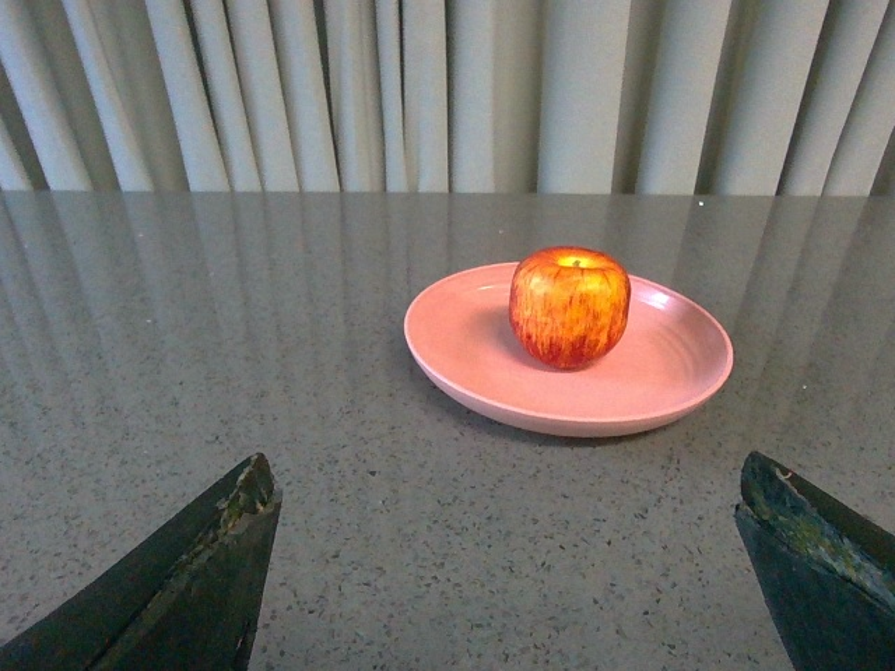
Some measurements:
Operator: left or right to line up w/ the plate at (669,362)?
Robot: Right.
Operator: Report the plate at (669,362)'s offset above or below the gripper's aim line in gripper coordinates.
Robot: 4.2 in down.
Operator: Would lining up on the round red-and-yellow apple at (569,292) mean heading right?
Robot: Yes.
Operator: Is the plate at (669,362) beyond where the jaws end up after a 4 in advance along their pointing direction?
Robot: Yes.
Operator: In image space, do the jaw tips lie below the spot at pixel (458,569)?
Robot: No.
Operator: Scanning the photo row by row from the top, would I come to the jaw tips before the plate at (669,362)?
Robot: No.
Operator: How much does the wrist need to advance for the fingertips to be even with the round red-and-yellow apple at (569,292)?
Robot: ~7.4 in.
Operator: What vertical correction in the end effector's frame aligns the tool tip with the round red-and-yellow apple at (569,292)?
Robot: 2.1 in down.
